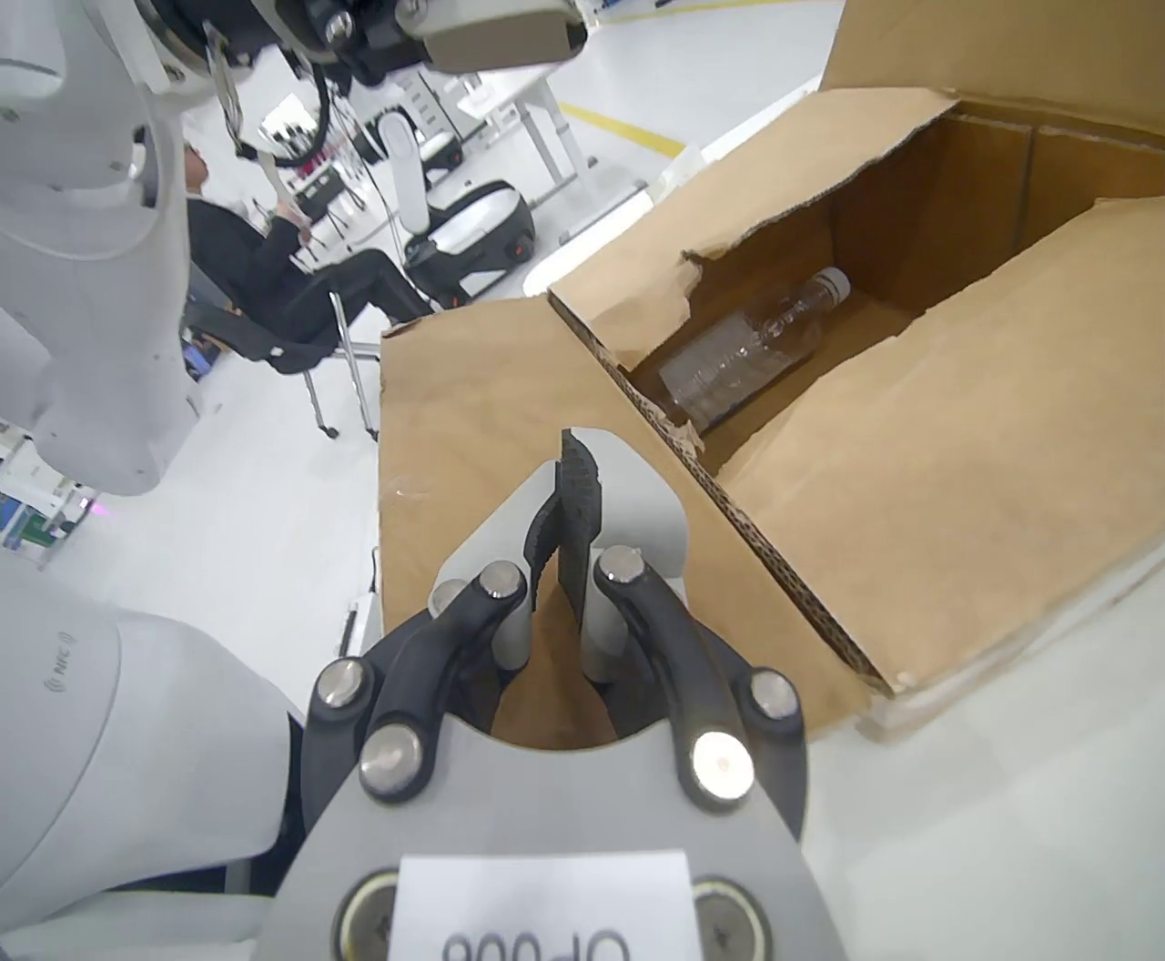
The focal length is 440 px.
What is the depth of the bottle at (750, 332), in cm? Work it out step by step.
True size ≈ 6.2 cm
Opposite edges: (734, 311), (780, 373)
Size in the image = √((780 - 734)² + (373 - 311)²) = 77 px
Depth = focal length · true size / size in the image = 440 · 6.2 / 77 = 35.4 cm
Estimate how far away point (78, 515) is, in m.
3.405
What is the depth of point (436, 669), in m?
0.070
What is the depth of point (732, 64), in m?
2.296
